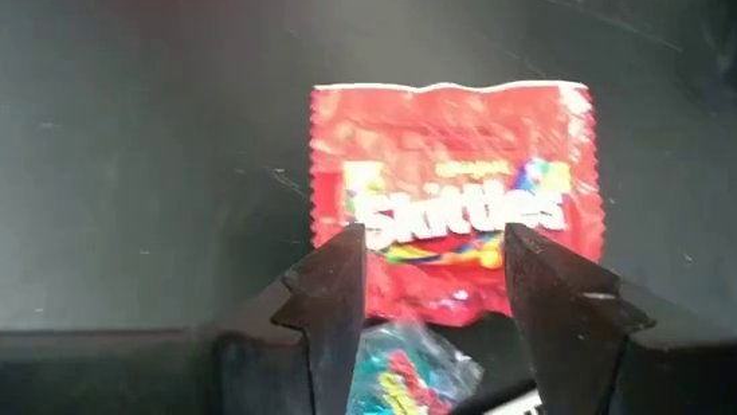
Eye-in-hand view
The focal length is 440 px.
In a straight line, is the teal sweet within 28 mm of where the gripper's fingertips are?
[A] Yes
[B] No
B
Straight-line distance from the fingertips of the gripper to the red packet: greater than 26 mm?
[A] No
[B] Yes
A
